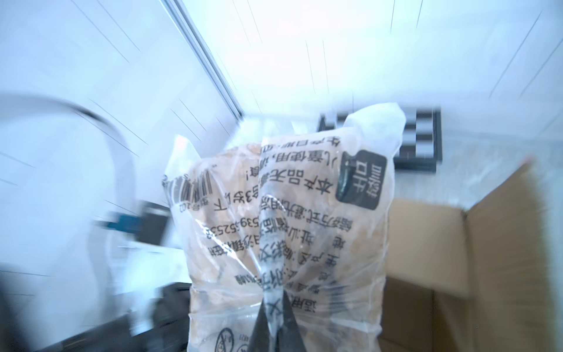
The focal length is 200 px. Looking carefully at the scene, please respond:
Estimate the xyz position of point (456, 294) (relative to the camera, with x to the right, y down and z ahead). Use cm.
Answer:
(19.8, 10.2, 20.9)

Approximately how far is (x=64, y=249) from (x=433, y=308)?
2.365 ft

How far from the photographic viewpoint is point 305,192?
9.3cm

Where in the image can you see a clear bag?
(289,213)

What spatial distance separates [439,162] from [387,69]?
0.196 m

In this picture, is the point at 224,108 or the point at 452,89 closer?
the point at 452,89

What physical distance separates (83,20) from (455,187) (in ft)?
2.547

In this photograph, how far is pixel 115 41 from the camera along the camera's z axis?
42.9 cm

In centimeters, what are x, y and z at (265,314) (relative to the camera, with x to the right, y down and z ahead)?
(-0.2, 4.2, 7.2)

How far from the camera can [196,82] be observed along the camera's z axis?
0.591 meters

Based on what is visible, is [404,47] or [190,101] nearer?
[404,47]

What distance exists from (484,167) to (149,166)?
0.754 m

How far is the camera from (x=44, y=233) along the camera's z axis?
40.6cm

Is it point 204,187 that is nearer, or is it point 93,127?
point 204,187

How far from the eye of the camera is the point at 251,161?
0.112 metres

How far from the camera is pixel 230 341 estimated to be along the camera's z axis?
10.0 cm

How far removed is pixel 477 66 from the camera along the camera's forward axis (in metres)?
0.332

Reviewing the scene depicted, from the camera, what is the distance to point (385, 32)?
349 millimetres
